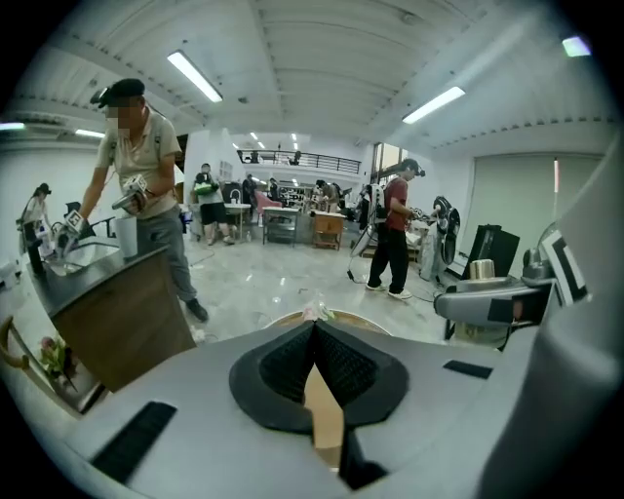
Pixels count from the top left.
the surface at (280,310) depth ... 48.4 in.
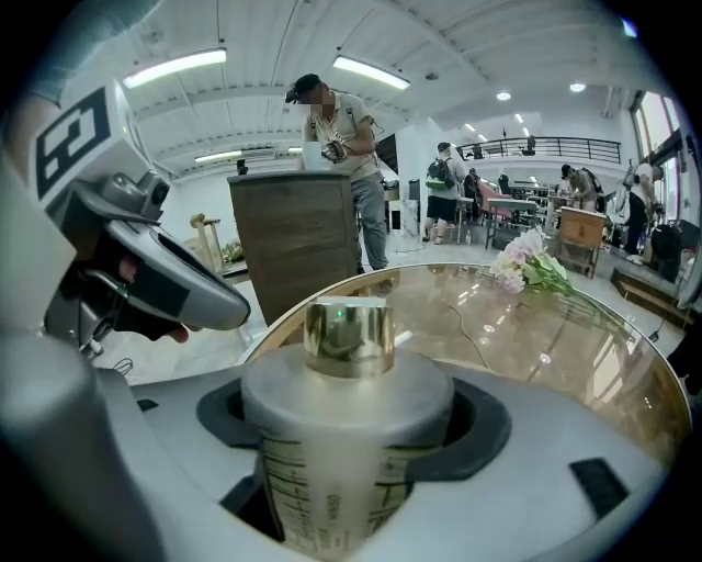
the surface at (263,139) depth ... 116.1 in.
